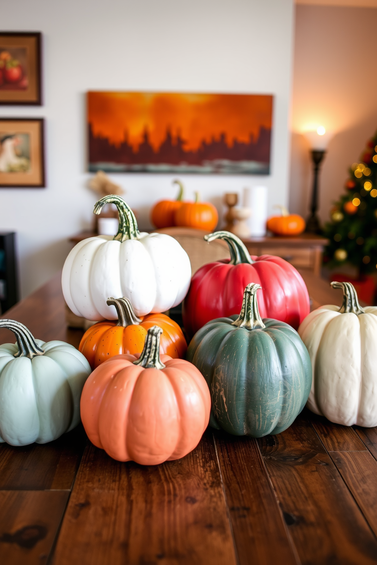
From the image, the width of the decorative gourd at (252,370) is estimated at 12.1 cm.
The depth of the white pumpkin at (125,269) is 86.7 cm.
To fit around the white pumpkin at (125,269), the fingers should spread 16.5 cm.
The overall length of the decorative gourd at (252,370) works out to 17.4 cm.
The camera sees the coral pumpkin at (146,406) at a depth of 69.1 cm.
